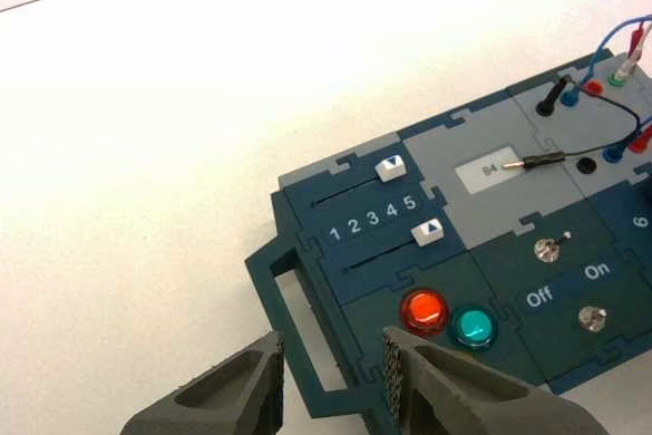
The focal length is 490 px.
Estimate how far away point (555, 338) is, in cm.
31.8
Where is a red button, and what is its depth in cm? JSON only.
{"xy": [422, 310], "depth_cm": 31.7}
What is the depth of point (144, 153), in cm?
47.9
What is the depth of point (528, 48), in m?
0.509
